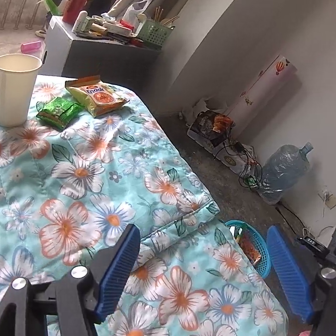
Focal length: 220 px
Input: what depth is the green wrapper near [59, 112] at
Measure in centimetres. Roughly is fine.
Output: Roughly 29 centimetres.
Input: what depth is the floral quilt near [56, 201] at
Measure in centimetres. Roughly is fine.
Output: Roughly 22 centimetres.
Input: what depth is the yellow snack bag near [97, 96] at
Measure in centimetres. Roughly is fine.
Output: Roughly 37 centimetres.
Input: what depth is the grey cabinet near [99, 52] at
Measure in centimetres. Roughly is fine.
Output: Roughly 87 centimetres.
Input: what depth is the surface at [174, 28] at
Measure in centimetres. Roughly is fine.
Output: Roughly 115 centimetres.
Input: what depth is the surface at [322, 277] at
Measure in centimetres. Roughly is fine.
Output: Roughly 6 centimetres.
